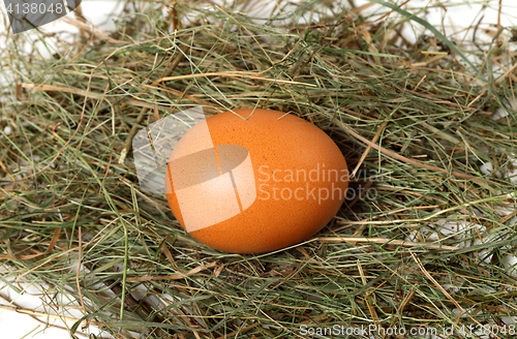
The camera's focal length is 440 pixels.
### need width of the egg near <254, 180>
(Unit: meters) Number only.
0.045

